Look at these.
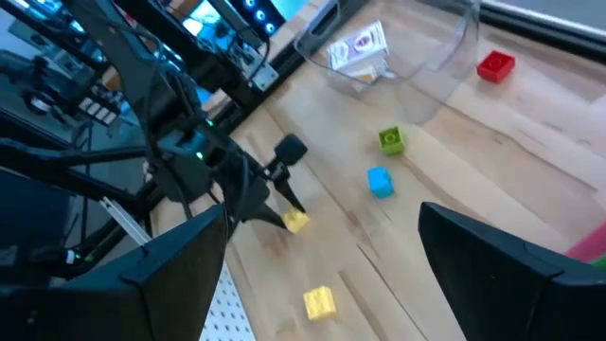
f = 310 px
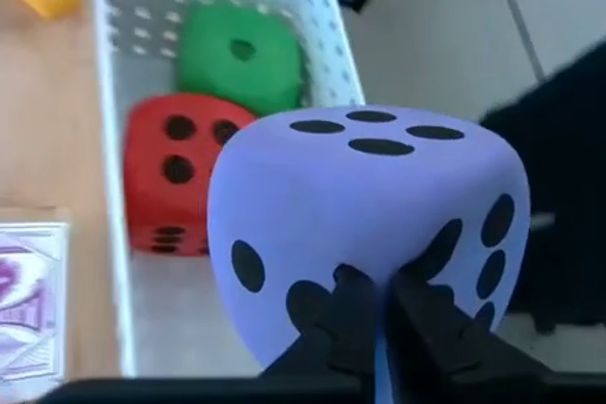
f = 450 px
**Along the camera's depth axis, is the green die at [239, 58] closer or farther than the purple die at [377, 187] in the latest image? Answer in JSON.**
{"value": "farther"}

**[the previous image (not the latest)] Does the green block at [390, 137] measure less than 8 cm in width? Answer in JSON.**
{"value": true}

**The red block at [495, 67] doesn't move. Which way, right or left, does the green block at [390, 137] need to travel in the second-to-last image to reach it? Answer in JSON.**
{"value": "right"}

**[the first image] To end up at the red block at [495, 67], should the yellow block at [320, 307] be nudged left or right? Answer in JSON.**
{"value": "right"}

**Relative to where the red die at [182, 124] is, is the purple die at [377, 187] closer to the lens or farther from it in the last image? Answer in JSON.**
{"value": "closer"}

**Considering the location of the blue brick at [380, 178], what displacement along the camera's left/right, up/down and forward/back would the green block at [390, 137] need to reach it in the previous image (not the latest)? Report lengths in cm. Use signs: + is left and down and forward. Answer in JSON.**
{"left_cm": 2.4, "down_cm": 5.9, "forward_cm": -3.4}

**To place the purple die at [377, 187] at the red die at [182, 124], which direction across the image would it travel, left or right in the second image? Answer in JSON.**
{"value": "left"}

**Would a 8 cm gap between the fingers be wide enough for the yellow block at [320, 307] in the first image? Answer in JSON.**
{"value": true}

